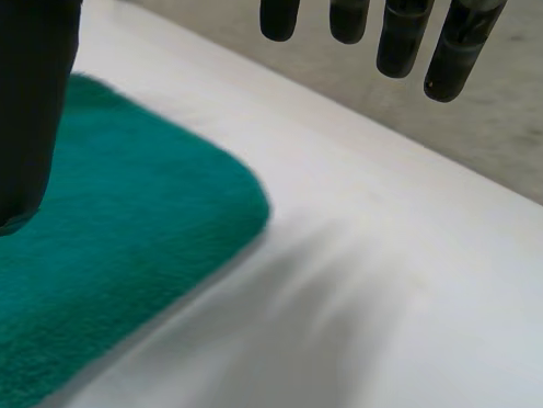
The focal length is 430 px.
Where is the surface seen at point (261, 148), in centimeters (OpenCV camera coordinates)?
(-1.0, -5.3, 41.4)

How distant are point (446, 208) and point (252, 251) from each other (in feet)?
0.813

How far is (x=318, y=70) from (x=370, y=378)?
544mm

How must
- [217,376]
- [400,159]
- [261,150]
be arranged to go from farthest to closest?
[400,159] → [261,150] → [217,376]

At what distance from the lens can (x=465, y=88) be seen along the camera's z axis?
56.6 cm

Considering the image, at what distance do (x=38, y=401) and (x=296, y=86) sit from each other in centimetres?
59.3

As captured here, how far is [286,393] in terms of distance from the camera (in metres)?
0.193

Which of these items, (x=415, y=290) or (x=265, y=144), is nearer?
(x=415, y=290)

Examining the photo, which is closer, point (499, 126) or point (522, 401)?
point (522, 401)

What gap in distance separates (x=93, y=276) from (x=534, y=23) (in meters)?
0.555

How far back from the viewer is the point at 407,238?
0.352 meters

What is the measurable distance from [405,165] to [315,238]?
9.99 inches

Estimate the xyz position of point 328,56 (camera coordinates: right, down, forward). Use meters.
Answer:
(0.087, -0.225, 0.655)

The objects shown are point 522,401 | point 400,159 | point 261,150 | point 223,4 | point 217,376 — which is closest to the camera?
point 217,376

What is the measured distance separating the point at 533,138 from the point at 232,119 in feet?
1.240

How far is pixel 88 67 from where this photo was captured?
45.3 cm

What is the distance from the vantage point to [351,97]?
65.4 cm

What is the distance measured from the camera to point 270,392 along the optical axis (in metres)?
0.191

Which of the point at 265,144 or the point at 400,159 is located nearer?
the point at 265,144

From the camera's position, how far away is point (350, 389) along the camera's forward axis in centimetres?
20.6

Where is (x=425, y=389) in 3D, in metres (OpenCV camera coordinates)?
(0.078, 0.094, 0.220)

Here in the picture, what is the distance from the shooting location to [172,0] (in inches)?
31.02

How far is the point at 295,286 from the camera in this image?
0.257 m
